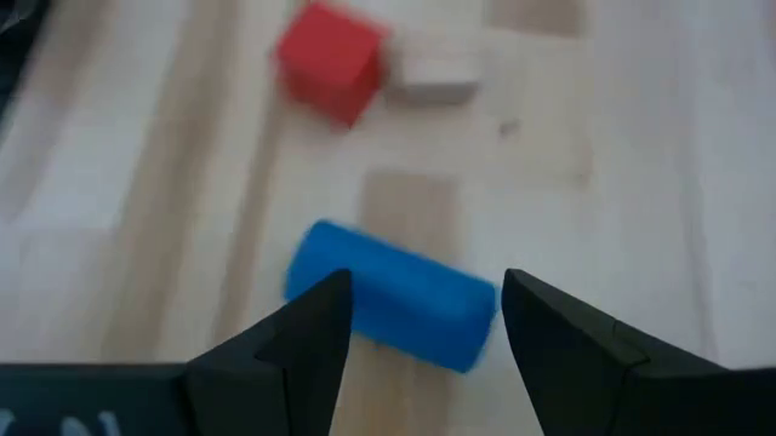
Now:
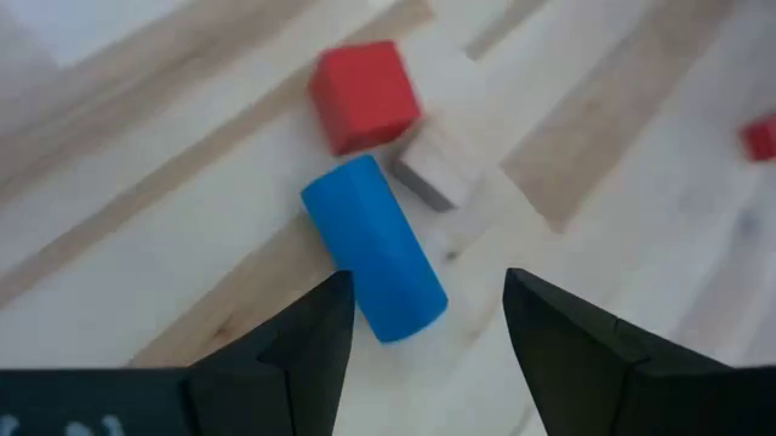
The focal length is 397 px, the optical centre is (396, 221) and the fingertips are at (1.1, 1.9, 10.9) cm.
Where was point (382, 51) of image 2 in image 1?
[314, 14]
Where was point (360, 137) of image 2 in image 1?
[353, 93]
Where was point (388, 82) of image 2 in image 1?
[339, 32]
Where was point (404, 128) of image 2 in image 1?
[377, 61]
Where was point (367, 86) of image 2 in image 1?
[326, 47]
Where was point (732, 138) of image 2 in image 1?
out of view
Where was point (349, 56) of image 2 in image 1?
[295, 35]
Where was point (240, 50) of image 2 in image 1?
[220, 108]
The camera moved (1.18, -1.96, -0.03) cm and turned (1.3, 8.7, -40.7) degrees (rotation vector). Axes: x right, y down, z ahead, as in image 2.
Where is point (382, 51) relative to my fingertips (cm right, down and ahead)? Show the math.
Match in image 1: (314, 14)
Lens distortion: small
Corrected for the turn = (314, 14) rotated by (-1.3, -8.7, 40.7) degrees = (411, -2)
Shift in y = -2 - 51 = -53 px
Pixels from centre = -2 - 221 = -223 px
Depth = (focal length * move down - pixels from centre * move ahead) / shift = (397 * (-1.96) - (-223) * (-0.03)) / (-53) = (-778.12 - 6.69) / (-53) = -784.81 / (-53) = 14.8 cm
Right of the camera = (x - centre x) * depth / focal length = (382 - 396) * 14.8 / 397 = -0.5 cm
Down from the camera = (y - centre y) * depth / focal length = (51 - 221) * 14.8 / 397 = -6.3 cm
Offset = (right, down, depth) - fingertips = (-0.5, -6.3, 14.8) - (1.1, 1.9, 10.9) = (-1.6, -8.2, 3.9) cm
Is that point where the fingertips would close? no
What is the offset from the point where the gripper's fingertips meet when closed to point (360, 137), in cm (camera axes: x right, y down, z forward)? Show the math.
Match in image 1: (353, 93)
Lens distortion: small
Corrected for the turn = (353, 93) rotated by (-1.3, -8.7, 40.7) degrees = (389, 83)
Shift in y = 83 - 137 = -54 px
Pixels from centre = 83 - 221 = -138 px
Depth = (focal length * move down - pixels from centre * move ahead) / shift = (397 * (-1.96) - (-138) * (-0.03)) / (-54) = (-778.12 - 4.14) / (-54) = -782.26 / (-54) = 14.5 cm
Right of the camera = (x - centre x) * depth / focal length = (360 - 396) * 14.5 / 397 = -1.3 cm
Down from the camera = (y - centre y) * depth / focal length = (137 - 221) * 14.5 / 397 = -3.1 cm
Offset = (right, down, depth) - fingertips = (-1.3, -3.1, 14.5) - (1.1, 1.9, 10.9) = (-2.4, -5.0, 3.6) cm
Is that point where the fingertips would close? no
